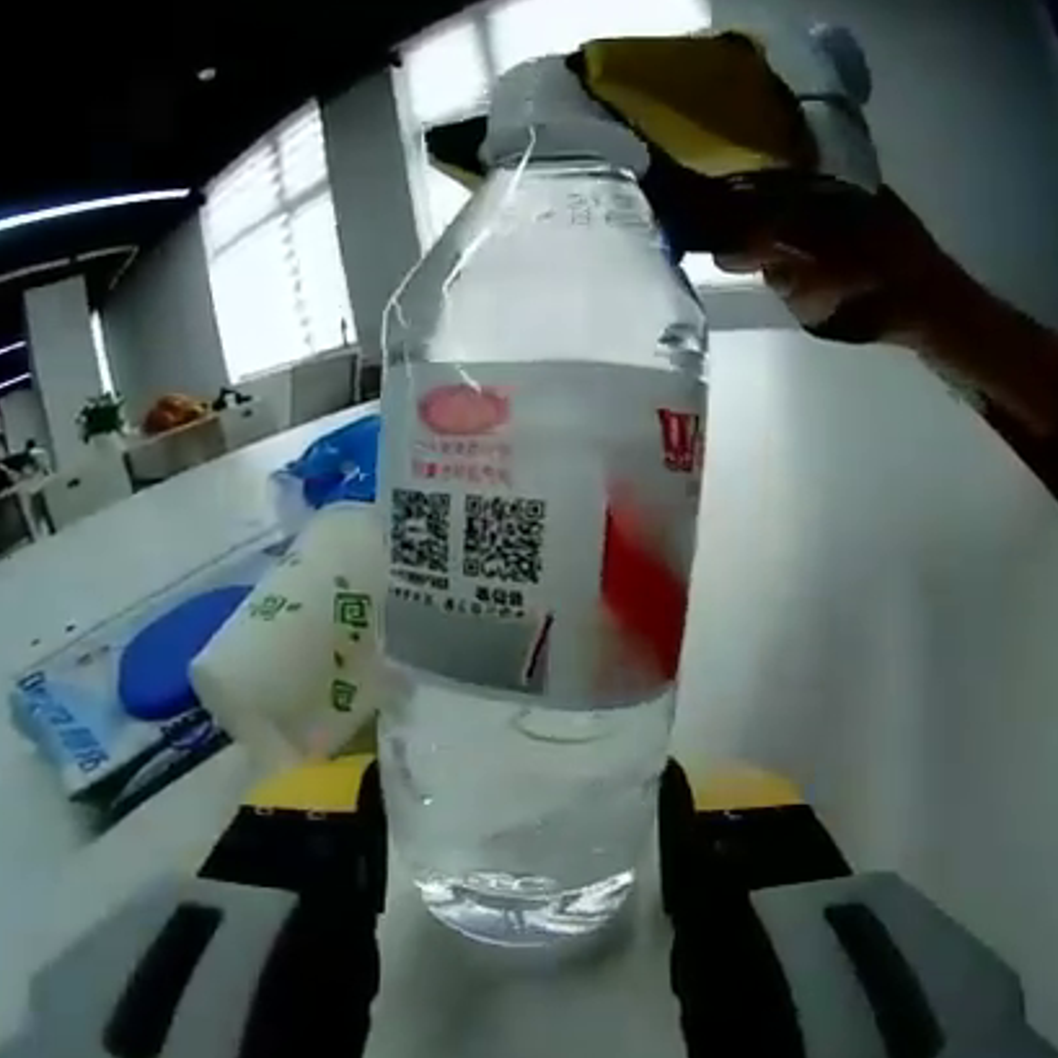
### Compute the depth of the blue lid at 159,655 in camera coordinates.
20.4 centimeters

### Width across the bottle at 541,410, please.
4.9 centimeters

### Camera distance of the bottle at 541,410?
7.5 centimeters

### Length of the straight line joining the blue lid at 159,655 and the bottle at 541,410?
23.4 centimeters

